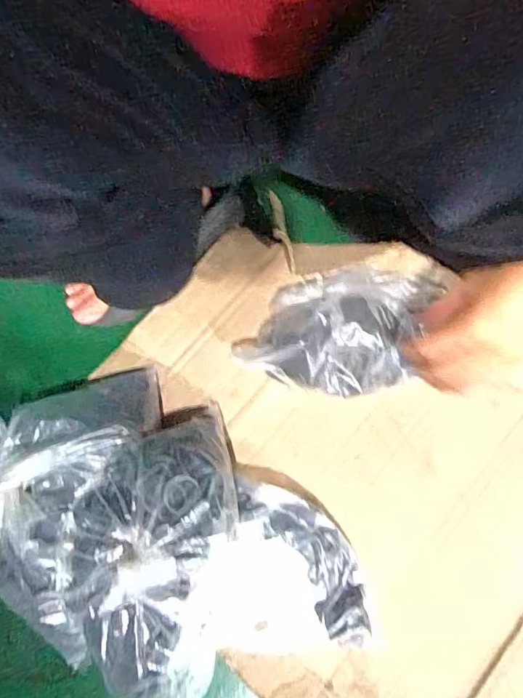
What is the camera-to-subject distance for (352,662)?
16.18 inches

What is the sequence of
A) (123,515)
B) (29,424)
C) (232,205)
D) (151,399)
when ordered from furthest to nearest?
(232,205), (151,399), (29,424), (123,515)

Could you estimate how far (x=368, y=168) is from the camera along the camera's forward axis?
393 millimetres

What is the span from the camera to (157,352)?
523 mm

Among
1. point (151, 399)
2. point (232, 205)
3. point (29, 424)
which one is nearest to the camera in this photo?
point (29, 424)

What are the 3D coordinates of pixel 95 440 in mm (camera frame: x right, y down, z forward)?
(-155, 86, 428)

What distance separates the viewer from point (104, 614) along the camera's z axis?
1.198 ft

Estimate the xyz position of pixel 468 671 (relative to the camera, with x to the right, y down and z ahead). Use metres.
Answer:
(0.181, 0.281, 0.400)

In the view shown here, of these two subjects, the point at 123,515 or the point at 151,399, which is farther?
the point at 151,399

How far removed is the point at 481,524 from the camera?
44.4cm

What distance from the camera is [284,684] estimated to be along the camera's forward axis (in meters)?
0.400

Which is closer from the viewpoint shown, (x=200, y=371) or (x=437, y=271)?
(x=437, y=271)

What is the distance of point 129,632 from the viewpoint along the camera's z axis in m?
0.361

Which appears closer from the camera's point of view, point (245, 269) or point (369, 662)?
point (369, 662)

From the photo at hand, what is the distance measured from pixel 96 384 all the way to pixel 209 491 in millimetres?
173

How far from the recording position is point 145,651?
359 mm

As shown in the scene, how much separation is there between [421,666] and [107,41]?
0.612 m

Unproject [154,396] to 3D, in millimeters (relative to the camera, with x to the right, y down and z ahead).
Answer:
(-114, 50, 487)

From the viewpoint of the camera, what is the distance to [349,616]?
41.2 cm

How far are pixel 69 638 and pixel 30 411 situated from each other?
0.204 meters

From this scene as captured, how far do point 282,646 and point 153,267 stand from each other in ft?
1.286

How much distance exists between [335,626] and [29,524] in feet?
0.940

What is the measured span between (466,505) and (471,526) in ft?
0.061
